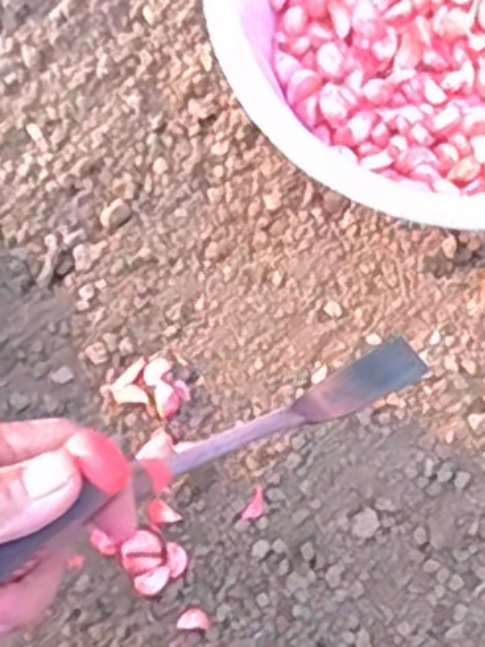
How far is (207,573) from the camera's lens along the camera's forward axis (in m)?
0.679

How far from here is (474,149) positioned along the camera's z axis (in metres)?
0.691

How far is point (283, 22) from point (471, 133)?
0.169 meters

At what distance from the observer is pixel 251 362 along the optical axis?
27.87 inches

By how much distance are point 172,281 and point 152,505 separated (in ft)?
0.564

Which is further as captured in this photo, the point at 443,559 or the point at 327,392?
the point at 443,559

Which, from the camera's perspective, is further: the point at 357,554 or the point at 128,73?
the point at 128,73

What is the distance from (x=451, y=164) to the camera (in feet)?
2.262

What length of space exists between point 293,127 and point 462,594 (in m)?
0.353

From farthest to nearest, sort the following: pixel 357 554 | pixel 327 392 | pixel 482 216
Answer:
1. pixel 357 554
2. pixel 482 216
3. pixel 327 392

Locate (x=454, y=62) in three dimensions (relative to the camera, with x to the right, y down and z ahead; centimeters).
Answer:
(16.9, -20.9, 72.6)

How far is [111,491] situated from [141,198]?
0.446 metres

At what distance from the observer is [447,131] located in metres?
0.696

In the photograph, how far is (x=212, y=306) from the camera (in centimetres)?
72.3

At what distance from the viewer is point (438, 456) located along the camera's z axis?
682 millimetres

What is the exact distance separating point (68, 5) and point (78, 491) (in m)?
0.569

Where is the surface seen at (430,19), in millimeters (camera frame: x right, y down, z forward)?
(151, -243, 729)

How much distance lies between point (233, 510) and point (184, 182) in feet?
0.850

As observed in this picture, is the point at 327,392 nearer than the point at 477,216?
Yes

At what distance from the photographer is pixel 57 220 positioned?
0.739 metres

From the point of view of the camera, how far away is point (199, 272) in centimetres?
72.9

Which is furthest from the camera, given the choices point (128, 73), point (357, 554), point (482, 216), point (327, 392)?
point (128, 73)

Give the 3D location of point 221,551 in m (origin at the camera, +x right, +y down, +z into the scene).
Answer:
(-0.014, 0.166, 0.682)
